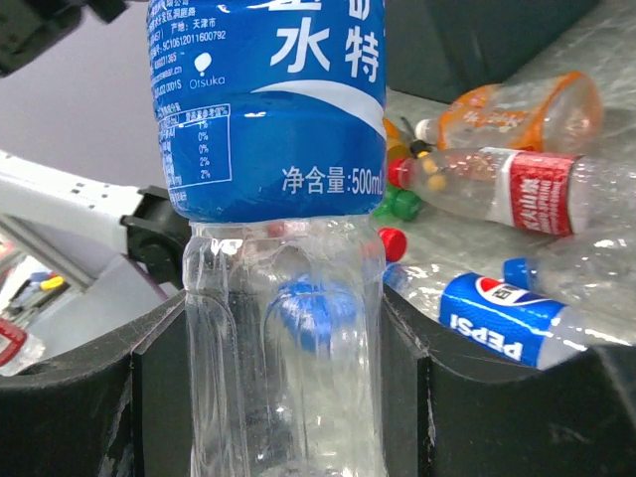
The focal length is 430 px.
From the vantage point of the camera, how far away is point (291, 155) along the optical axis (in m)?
0.100

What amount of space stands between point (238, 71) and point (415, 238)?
37.6 cm

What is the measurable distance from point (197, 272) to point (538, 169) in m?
0.309

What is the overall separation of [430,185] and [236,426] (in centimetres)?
34.9

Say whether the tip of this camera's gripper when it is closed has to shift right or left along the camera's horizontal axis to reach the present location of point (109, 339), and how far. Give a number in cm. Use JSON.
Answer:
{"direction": "left", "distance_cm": 3.7}

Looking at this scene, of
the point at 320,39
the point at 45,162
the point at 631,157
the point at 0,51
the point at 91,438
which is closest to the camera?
the point at 91,438

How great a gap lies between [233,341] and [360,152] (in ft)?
0.187

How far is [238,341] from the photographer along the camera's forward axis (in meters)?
0.108

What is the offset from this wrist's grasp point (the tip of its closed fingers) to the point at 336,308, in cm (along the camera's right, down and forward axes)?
(1.3, 0.0, -3.9)

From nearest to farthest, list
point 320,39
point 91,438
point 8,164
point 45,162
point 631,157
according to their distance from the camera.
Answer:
point 91,438
point 320,39
point 631,157
point 8,164
point 45,162

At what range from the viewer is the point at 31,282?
3.052ft

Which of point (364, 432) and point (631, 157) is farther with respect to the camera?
point (631, 157)

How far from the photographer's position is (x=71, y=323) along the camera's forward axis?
71.5 cm

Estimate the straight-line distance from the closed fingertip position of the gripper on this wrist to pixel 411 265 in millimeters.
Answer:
283

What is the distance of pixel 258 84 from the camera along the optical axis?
0.320 ft

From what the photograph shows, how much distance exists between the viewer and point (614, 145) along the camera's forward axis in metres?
0.404

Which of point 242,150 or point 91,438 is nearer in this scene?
point 91,438

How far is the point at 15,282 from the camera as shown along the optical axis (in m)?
1.006

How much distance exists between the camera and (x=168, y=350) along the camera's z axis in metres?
0.098

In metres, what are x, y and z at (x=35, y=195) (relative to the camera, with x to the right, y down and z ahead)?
(-0.300, -0.046, 0.447)

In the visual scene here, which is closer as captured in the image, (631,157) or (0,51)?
(0,51)

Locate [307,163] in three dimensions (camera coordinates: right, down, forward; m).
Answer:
(-0.003, -0.018, 0.101)

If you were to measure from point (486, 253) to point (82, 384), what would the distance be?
38.0 cm

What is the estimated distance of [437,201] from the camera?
1.387 feet

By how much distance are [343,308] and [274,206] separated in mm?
32

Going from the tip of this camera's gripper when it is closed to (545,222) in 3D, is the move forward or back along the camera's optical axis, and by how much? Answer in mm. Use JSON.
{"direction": "forward", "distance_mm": 198}

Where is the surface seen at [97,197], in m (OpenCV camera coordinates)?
(-0.237, -0.044, 0.457)
